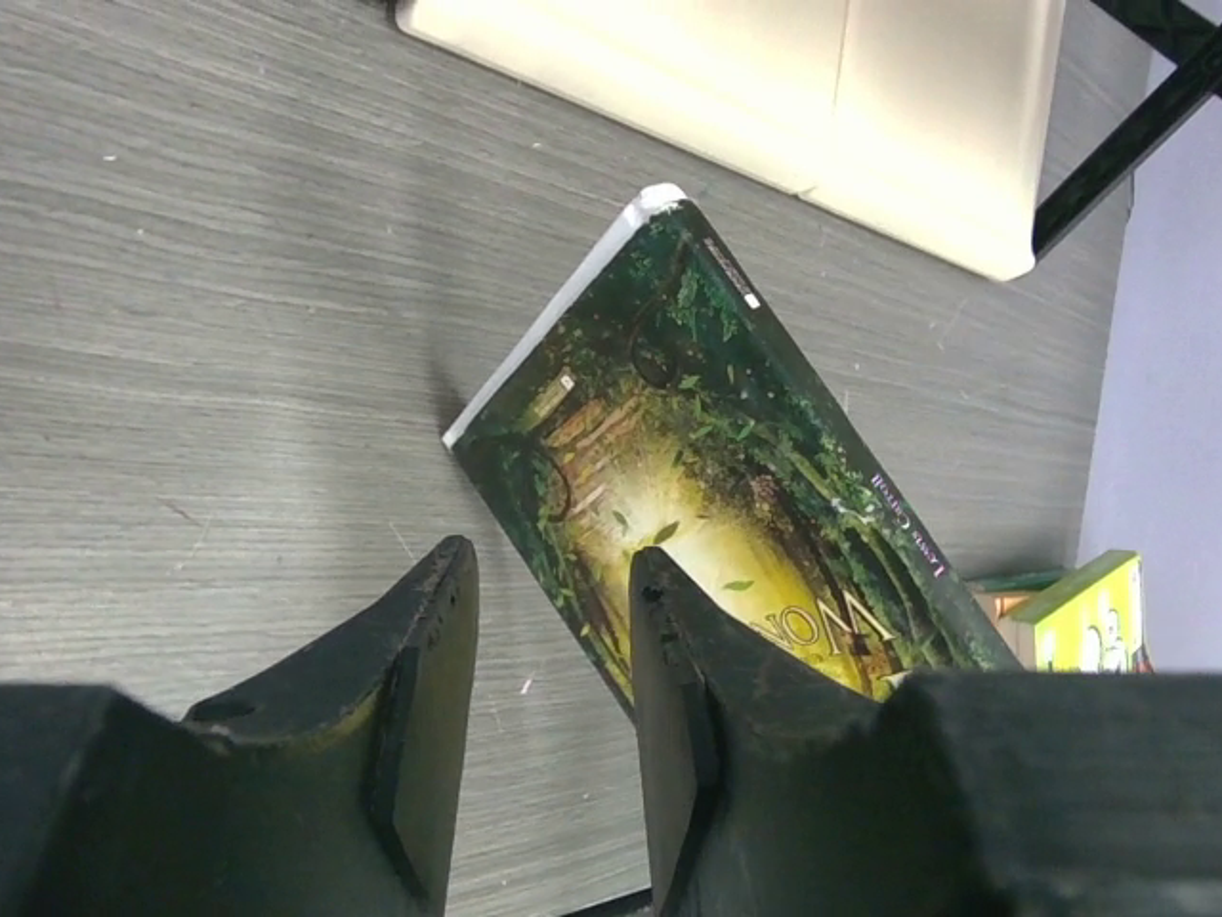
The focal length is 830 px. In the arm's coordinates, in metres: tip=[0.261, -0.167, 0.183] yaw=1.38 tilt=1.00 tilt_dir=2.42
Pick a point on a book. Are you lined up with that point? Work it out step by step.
Book: pixel (655, 430)
Where the gripper would land if lowered straight down: (246, 491)
Error right in the image ≈ 0.081 m
Error up in the image ≈ 0.022 m
Image right, in the arm's axes = (cos(yaw), sin(yaw)) = (cos(1.38), sin(1.38)) = (0.190, 0.982)
Image up, in the arm's axes = (-sin(yaw), cos(yaw)) = (-0.982, 0.190)
Move = error right · image right + error up · image up = 0.081 · (0.190, 0.982) + 0.022 · (-0.982, 0.190) = (-0.006, 0.084) m
Goal = tip + move = (0.261, -0.167) + (-0.006, 0.084) = (0.255, -0.083) m
Length of the move = √((-0.006)² + 0.084²) = 0.084 m
Lined up (within 0.02 m)? 0.084 ≥ 0.02, so no
